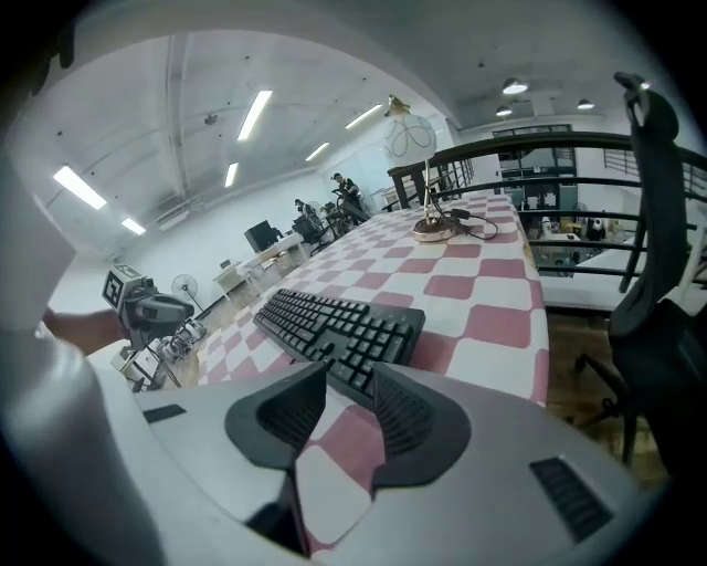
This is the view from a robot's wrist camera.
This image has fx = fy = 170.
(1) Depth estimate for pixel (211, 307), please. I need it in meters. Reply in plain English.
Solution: It's roughly 4.47 m from the lens.
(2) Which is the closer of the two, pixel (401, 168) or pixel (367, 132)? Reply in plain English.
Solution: Pixel (401, 168).
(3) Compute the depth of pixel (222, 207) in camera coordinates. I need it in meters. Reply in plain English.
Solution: 4.51 m from the camera.
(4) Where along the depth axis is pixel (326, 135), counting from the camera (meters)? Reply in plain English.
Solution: Estimated at 4.93 m.
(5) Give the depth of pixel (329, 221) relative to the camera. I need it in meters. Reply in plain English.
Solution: 4.53 m.
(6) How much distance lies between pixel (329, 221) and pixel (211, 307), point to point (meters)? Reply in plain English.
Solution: Roughly 4.68 m in a straight line.
